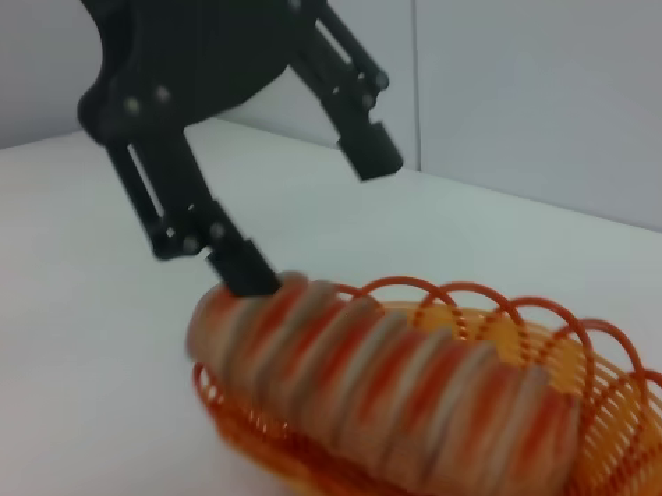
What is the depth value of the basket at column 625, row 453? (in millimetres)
297 mm from the camera.
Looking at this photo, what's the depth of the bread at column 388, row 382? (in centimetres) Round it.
Roughly 28 cm.
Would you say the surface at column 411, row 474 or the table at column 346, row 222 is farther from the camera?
The table at column 346, row 222 is further.
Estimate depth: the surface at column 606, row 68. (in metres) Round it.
Approximately 0.53 m.
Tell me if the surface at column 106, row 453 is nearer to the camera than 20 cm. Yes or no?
No.
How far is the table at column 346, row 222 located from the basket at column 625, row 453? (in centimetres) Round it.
It comes to 33 cm.
